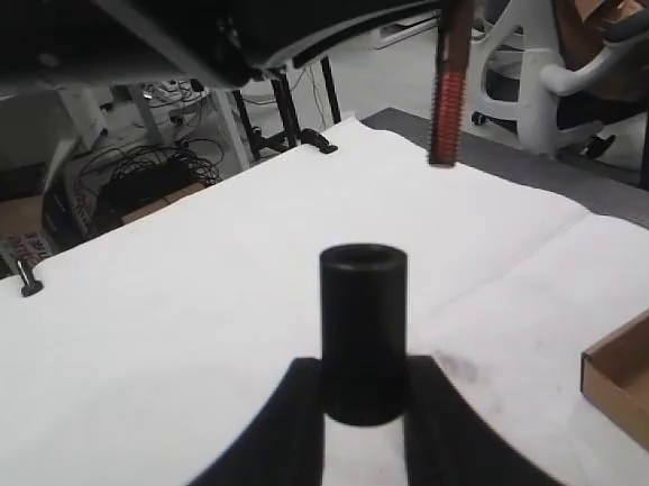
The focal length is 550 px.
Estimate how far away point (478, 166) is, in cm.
68.1
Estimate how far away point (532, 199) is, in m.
0.596
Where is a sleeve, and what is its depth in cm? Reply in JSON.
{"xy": [362, 320], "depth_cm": 10.8}
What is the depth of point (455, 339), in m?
0.451
